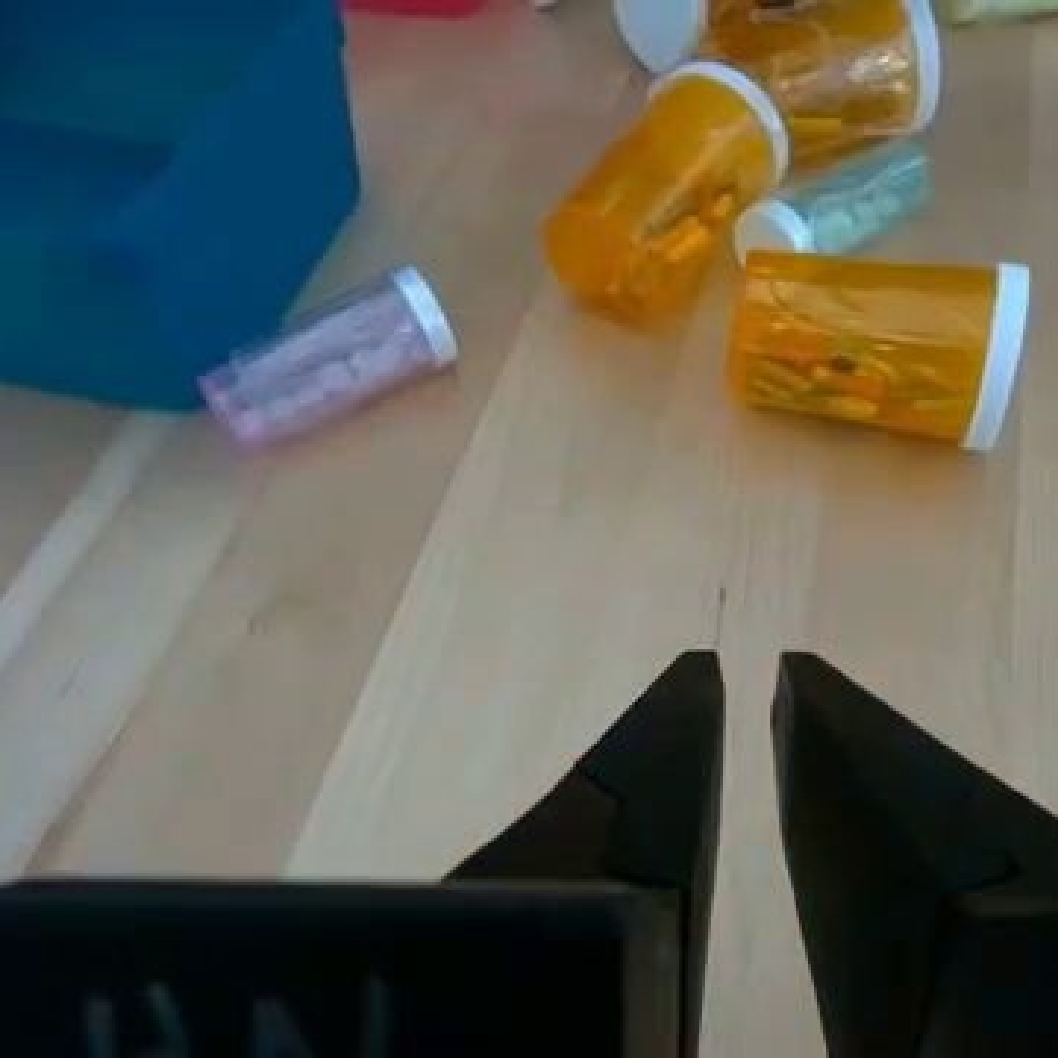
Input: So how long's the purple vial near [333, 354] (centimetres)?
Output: 6.3 cm
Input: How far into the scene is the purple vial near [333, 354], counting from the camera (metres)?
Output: 0.243 m
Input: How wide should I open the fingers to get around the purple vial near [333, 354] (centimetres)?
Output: 2.5 cm
